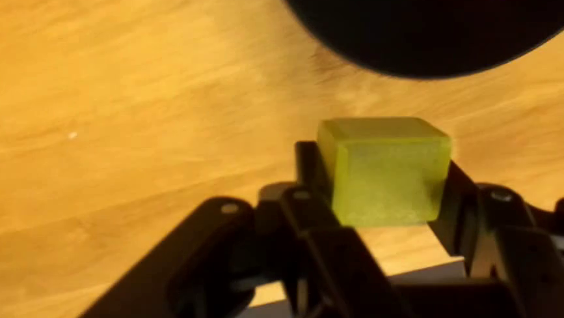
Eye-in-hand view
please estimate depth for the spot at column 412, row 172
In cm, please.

~14.0 centimetres.

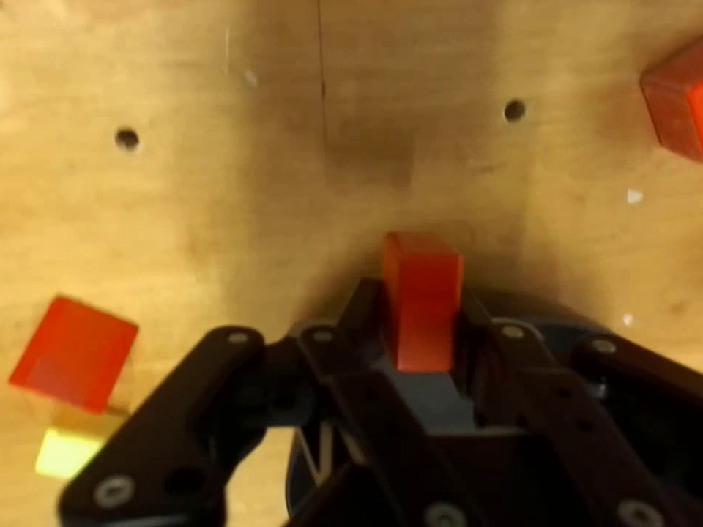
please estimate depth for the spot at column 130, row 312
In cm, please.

~24.8 centimetres.

